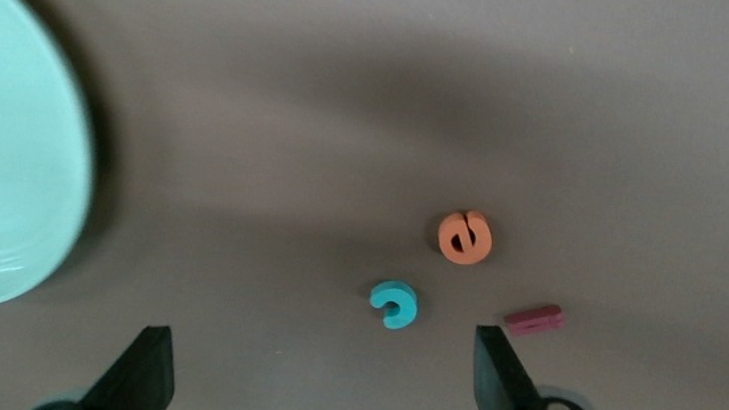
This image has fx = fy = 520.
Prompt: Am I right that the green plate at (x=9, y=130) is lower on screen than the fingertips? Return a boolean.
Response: False.

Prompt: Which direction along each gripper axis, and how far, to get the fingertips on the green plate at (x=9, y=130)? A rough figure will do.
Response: It's 170 mm to the left, 59 mm up and 106 mm forward.

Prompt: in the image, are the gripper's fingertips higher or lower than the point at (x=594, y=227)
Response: In the image, the gripper's fingertips appear lower than the point at (x=594, y=227).

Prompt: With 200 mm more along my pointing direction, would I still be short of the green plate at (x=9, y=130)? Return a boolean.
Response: false

